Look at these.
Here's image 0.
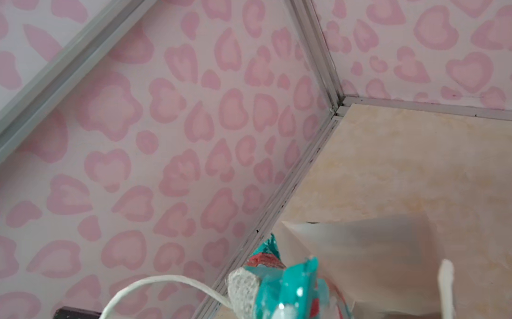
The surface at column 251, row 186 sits 0.68 m from the camera.
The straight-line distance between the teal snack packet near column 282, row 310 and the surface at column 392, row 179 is 0.51 m.
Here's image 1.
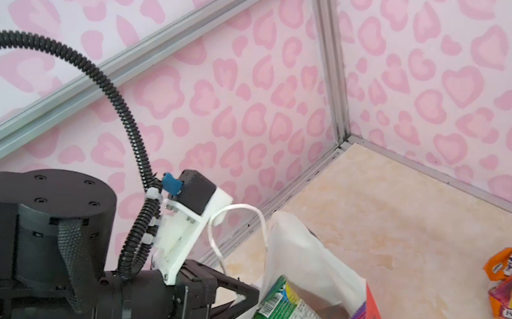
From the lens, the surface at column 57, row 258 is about 0.19 m away.
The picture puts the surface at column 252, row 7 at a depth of 0.64 m.
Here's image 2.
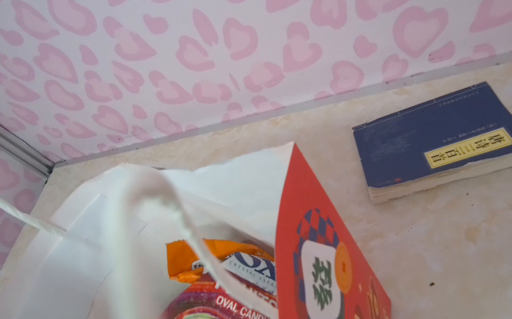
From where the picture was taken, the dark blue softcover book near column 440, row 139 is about 0.39 m away.
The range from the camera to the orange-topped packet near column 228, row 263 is 0.20 m.
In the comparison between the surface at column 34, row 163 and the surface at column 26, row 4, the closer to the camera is the surface at column 26, row 4.
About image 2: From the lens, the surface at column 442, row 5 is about 0.44 m away.
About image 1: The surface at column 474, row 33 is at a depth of 0.50 m.
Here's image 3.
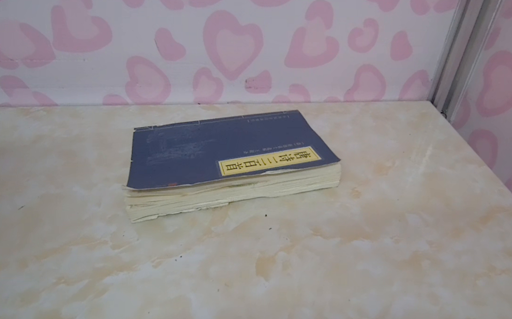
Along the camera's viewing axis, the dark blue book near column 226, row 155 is 0.31 m out.
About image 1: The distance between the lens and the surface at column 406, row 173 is 0.69 m.
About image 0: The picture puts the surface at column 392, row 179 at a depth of 0.54 m.
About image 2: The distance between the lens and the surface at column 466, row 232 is 0.32 m.
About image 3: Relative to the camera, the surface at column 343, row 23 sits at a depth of 0.42 m.
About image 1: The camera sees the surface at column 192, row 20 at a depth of 0.55 m.
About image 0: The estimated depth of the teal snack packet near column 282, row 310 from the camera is 0.08 m.
